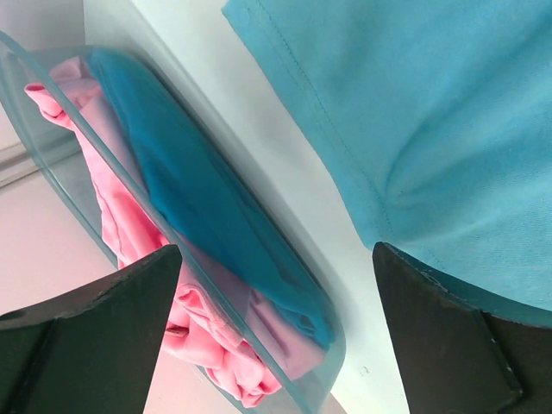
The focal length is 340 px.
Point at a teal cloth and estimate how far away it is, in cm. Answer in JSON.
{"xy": [194, 189], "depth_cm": 20.9}
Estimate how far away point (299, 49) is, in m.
0.150
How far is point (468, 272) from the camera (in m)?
0.155
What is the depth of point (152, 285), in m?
0.117
